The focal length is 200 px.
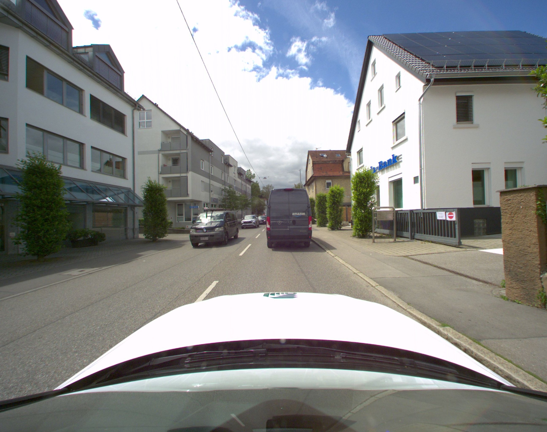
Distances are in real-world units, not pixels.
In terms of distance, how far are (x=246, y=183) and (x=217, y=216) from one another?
40.6 meters

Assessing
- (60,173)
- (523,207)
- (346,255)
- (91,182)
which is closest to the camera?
(523,207)

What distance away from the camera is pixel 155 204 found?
43.2ft

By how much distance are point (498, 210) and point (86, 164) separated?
58.6 feet

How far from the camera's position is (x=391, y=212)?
31.4 ft

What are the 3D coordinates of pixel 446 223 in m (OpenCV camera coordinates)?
(6.43, 0.33, 7.79)

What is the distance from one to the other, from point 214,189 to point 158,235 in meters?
19.4

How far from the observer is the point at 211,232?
421 inches

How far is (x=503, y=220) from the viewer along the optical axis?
3.36 metres

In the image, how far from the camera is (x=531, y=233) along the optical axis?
118 inches

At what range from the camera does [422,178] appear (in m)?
9.40

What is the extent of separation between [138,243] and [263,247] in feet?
27.1

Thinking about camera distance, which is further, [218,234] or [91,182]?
[91,182]

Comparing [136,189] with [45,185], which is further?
[136,189]

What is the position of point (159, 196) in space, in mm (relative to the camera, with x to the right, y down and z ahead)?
(-7776, -1173, 13467)

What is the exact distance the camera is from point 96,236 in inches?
461

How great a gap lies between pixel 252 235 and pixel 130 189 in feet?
32.4

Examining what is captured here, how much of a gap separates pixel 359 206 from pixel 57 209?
13.4 meters

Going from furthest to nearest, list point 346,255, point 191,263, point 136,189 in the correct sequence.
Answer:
point 136,189 > point 346,255 > point 191,263

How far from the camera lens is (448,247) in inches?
290

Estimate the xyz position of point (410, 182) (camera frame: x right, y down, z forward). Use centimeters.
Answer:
(674, -161, 1033)

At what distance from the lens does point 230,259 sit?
23.4ft

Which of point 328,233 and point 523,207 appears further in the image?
point 328,233
